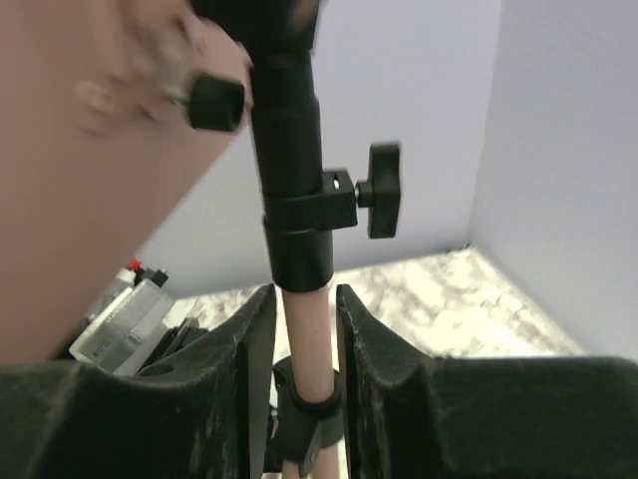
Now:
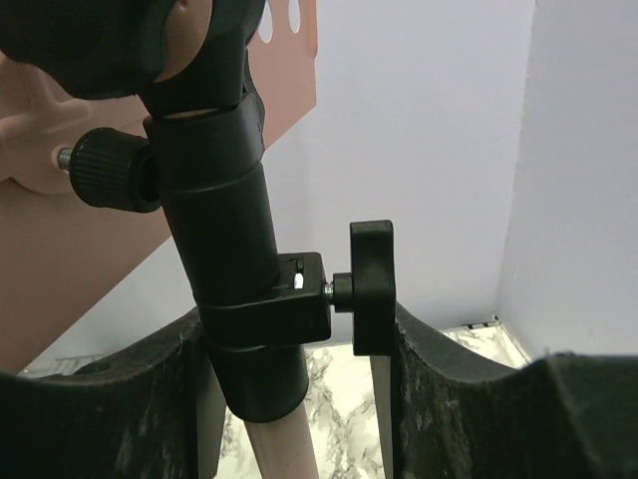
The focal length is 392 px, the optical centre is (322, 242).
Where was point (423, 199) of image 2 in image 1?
[410, 136]
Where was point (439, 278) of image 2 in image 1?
[422, 210]
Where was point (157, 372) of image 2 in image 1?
on the gripper
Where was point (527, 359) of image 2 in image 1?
[498, 272]
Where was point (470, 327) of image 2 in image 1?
[448, 252]
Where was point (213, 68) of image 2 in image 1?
moved
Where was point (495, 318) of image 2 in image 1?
[468, 244]
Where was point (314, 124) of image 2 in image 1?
[319, 64]
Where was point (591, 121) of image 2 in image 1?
[555, 60]
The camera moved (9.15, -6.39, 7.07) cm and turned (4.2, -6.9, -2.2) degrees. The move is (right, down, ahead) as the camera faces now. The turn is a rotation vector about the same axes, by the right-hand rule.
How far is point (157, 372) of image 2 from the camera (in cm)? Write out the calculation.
Match in image 1: it moves with the camera, so can't triangulate
Depth by eye ≈ 7.2 cm
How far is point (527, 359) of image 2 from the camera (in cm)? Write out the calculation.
Match in image 1: (498, 272)
Lens distortion: small
Corrected for the turn = (498, 272) rotated by (-4.2, 6.9, 2.2) degrees = (558, 312)
Shift in y = 312 − 359 = -47 px
Pixels from centre = 312 − 242 = 70 px
Depth = (focal length × move down − pixels from centre × move ahead) ÷ shift = (392 × (-6.39) − 70 × 7.07) ÷ (-47) = (-2504.88 − 494.9) ÷ (-47) = -2999.78 ÷ (-47) = 63.8 cm
